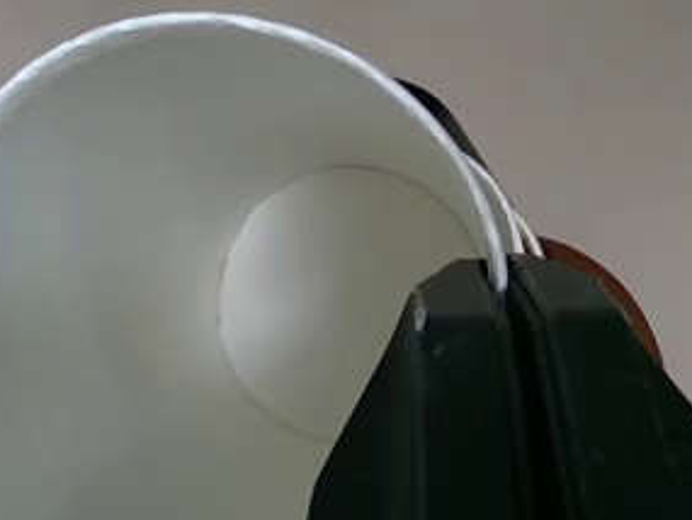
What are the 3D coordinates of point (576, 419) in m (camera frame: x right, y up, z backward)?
(0.016, -0.011, -0.066)

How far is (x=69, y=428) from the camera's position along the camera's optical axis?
0.433ft

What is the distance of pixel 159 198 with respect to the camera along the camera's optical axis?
0.14 metres

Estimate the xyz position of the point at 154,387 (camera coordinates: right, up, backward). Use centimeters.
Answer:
(-3.0, -2.0, -15.2)

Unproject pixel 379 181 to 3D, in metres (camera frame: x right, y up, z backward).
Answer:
(0.006, 0.013, -0.156)

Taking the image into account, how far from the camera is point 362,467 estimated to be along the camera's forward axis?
66mm

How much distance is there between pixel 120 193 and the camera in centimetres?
13.4

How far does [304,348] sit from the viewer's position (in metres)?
0.16

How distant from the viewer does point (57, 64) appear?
0.10 m

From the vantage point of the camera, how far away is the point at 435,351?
0.07 m

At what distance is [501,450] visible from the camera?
0.07 m

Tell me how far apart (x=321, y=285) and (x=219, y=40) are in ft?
0.22

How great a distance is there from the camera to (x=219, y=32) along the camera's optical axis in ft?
0.32
